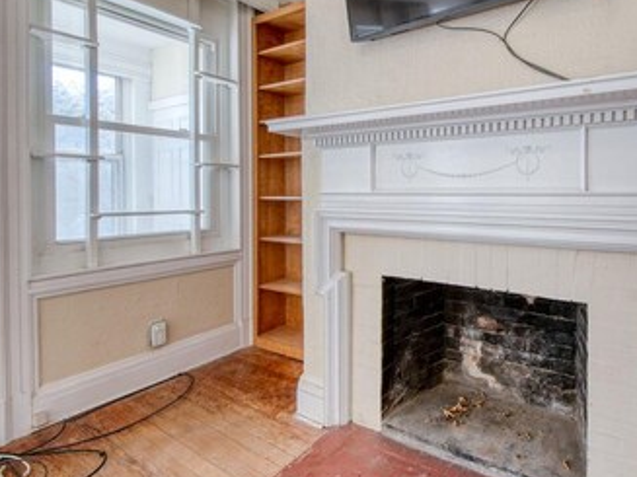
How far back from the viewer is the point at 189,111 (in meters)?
2.72

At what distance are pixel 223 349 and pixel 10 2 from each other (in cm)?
202

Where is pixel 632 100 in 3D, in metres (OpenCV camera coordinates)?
(0.90, -0.40, 0.92)

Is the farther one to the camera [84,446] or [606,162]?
[84,446]

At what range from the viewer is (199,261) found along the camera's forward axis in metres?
2.79

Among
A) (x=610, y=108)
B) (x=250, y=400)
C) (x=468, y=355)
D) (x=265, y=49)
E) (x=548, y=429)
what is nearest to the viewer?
(x=610, y=108)

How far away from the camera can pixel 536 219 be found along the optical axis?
3.88 feet

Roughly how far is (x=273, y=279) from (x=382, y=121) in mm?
1839

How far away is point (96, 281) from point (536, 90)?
2258mm

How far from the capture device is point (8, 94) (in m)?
2.13

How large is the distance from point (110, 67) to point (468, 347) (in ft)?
7.93

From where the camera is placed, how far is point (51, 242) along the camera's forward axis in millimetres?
2376

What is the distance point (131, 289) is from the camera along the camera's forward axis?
2572 millimetres

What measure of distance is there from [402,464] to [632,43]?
1720mm

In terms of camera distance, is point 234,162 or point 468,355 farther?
point 234,162

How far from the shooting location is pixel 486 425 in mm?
1650

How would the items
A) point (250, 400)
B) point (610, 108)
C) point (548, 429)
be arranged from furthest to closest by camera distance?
1. point (250, 400)
2. point (548, 429)
3. point (610, 108)

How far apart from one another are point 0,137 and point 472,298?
2.15 meters

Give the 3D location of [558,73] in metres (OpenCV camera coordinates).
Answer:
(0.80, -0.55, 1.12)

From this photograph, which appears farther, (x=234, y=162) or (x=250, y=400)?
(x=234, y=162)

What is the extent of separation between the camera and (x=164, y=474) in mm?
1865

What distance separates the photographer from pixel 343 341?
6.21ft

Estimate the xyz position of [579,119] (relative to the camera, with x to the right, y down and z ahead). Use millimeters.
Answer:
(809, -366, 1040)
